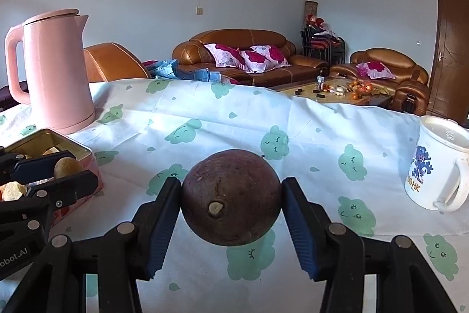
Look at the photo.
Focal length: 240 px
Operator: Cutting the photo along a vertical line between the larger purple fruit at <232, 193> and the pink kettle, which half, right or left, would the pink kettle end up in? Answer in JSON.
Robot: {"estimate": "left"}
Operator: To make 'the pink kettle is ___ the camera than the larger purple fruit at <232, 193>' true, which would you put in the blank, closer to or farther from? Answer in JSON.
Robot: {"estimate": "farther from"}
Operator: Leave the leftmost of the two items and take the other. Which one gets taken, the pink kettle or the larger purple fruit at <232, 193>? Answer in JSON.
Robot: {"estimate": "the larger purple fruit"}
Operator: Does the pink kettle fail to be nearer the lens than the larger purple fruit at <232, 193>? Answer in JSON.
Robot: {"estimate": "yes"}
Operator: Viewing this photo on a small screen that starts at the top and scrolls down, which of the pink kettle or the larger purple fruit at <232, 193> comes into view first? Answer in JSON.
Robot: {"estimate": "the pink kettle"}
